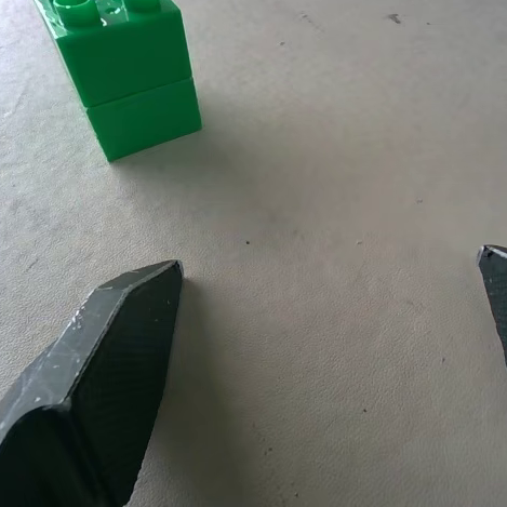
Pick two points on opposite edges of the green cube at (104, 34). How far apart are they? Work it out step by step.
Physical span ≈ 3.0 cm
Edges: (59, 48), (179, 13)
Span in pixels = √((179 − 59)² + (48 − 13)²) = 125 px
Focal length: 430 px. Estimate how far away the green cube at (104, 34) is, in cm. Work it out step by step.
Distance from the camera = focal length × physical span / span in pixels = 430 × 3.0 / 125 = 10.3 cm
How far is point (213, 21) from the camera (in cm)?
18.1
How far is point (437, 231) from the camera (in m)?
0.116
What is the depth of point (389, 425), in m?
0.087
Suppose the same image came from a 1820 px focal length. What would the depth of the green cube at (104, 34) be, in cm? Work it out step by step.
Distance from the camera = focal length × physical span / span in pixels = 1820 × 3.0 / 125 = 43.7 cm
